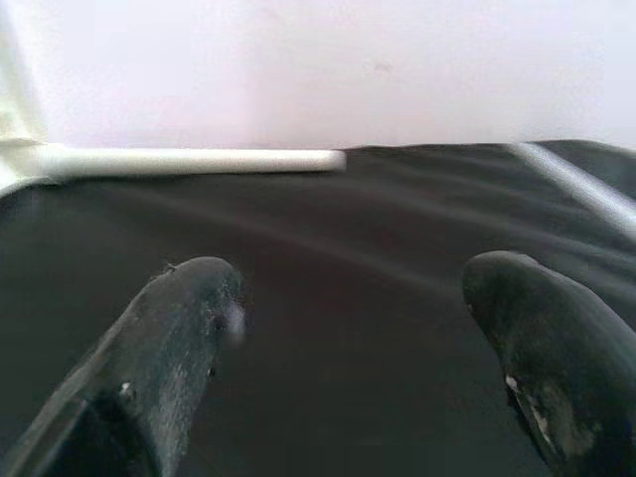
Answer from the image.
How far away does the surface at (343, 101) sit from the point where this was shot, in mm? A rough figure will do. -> That's 601 mm.
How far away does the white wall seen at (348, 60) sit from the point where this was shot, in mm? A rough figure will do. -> That's 582 mm.
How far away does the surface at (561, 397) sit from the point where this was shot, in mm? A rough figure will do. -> That's 65 mm.
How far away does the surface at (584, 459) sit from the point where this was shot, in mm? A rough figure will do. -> That's 61 mm.
